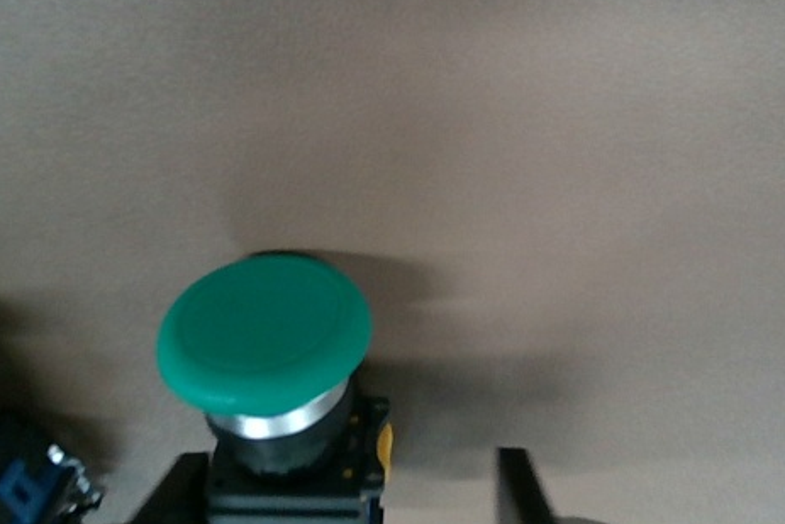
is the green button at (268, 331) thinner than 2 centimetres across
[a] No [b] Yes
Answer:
a
